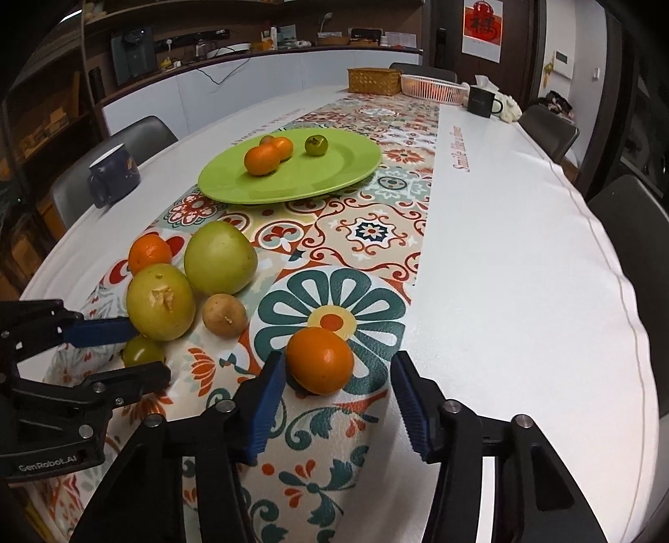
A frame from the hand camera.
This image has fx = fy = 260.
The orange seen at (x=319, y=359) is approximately 1.4 inches in width.
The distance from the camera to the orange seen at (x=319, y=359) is 4.4 inches.
